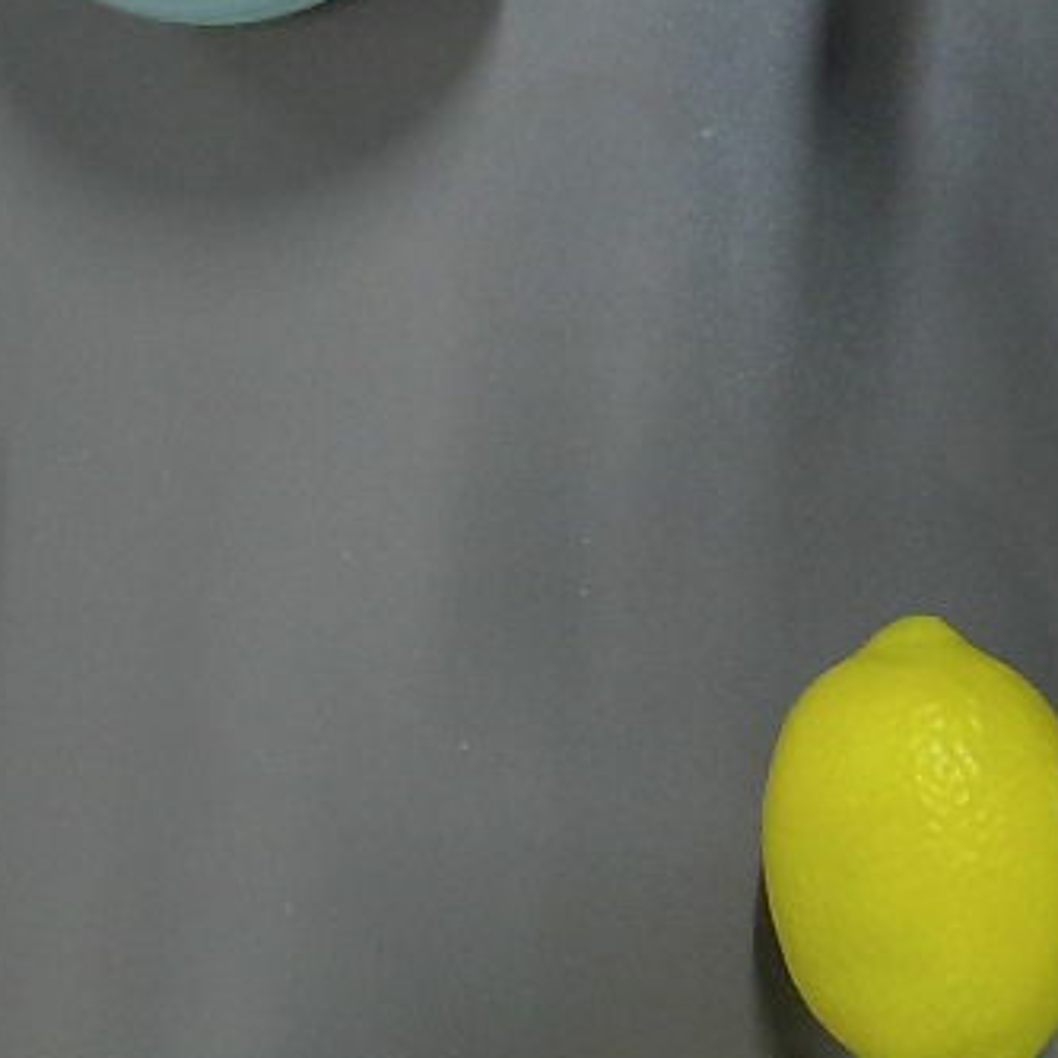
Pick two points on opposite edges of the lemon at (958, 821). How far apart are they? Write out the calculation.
Real span ≈ 7.3 cm
Edges: (821, 1018), (1043, 700)
Span in the image = √((1043 − 821)² + (1018 − 700)²) = 388 px
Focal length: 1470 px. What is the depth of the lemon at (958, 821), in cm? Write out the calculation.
Distance = focal length × real span ÷ span in the image = 1470 × 7.3 ÷ 388 = 27.7 cm
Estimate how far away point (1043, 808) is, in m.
0.27
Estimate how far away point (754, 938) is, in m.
0.32
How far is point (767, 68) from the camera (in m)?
0.35
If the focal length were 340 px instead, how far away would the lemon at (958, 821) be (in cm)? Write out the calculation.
Distance = focal length × real span ÷ span in the image = 340 × 7.3 ÷ 388 = 6.4 cm
